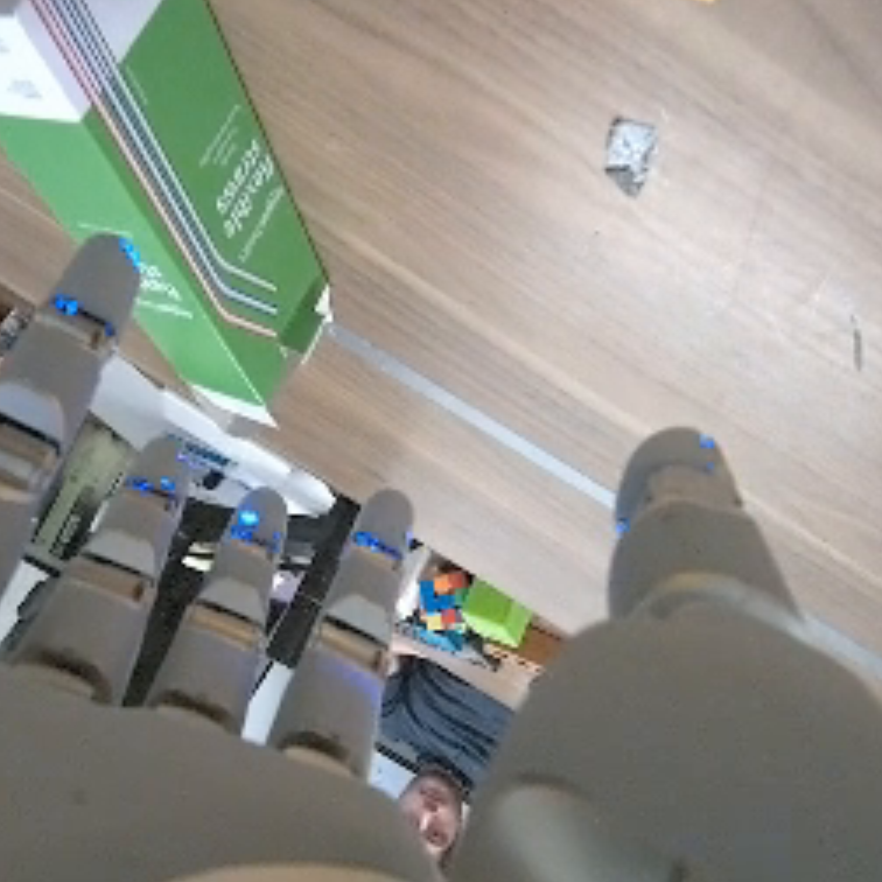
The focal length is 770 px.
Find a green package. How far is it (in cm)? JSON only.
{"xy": [113, 92], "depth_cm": 26.4}
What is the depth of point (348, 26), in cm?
26.8
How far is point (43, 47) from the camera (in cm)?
23.8
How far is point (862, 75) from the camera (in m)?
0.20
